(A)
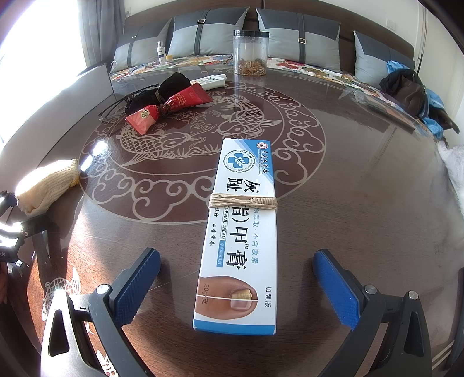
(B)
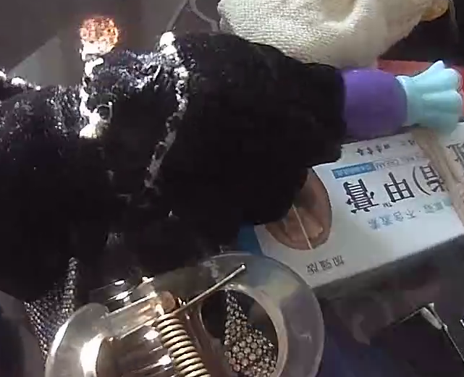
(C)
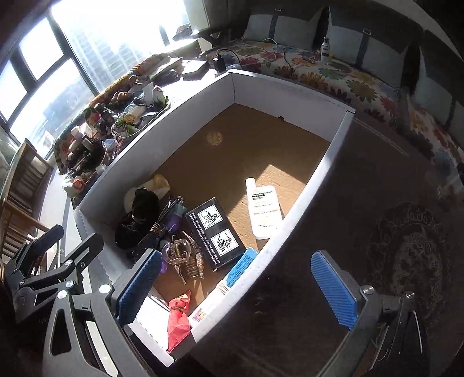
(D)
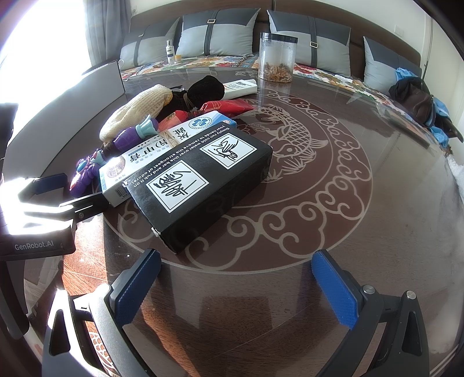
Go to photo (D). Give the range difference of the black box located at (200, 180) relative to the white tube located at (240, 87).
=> -6 inches
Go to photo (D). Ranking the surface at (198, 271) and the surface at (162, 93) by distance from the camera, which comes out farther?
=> the surface at (162, 93)
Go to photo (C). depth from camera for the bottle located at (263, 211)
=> 11 inches
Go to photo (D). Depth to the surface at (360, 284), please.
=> 4 inches
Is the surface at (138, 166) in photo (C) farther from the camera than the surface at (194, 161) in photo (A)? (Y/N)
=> Y
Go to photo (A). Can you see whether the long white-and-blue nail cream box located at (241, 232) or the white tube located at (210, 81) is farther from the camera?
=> the white tube
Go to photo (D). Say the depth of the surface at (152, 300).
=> 4 inches
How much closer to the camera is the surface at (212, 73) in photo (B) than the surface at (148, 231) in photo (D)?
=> 2 inches
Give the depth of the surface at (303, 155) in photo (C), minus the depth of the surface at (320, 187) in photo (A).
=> 7 inches
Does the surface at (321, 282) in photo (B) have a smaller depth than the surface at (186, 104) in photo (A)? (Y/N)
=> Y
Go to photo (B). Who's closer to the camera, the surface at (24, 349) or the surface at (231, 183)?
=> the surface at (231, 183)
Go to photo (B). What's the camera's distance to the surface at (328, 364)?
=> 3 inches
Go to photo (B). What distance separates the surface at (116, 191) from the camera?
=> 3 inches
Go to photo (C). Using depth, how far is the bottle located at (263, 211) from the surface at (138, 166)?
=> 10 inches
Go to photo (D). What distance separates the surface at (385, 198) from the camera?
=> 6 inches
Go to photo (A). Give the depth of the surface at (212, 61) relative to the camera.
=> 31 inches
